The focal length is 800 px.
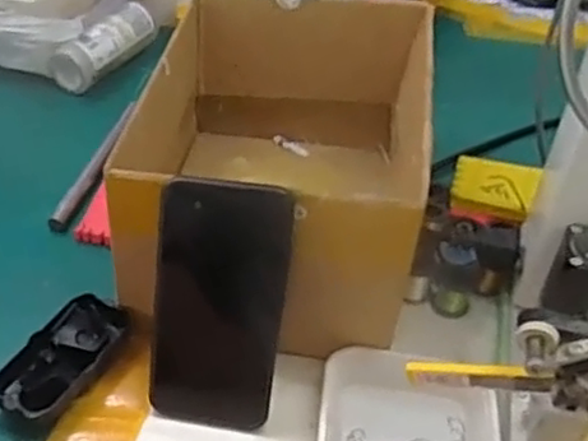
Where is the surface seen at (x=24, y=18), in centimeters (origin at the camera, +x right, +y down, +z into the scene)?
(-27.6, -20.6, 78.7)

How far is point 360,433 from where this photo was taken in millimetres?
528

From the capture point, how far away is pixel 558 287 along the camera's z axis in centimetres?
54.7

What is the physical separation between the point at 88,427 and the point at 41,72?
18.23 inches

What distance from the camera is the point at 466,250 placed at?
0.62m

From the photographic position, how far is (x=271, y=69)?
72.6 cm

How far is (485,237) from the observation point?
0.62 m

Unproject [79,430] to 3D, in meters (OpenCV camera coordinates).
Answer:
(-0.144, 0.141, 0.511)

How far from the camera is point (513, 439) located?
0.51 m

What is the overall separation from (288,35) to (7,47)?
1.076ft

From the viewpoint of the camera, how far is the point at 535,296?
0.59 metres

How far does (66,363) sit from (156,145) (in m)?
0.17

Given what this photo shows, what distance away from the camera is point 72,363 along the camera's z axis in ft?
1.79

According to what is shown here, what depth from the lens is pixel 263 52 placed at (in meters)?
0.72

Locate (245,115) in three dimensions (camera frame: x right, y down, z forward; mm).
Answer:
(-51, -97, 758)
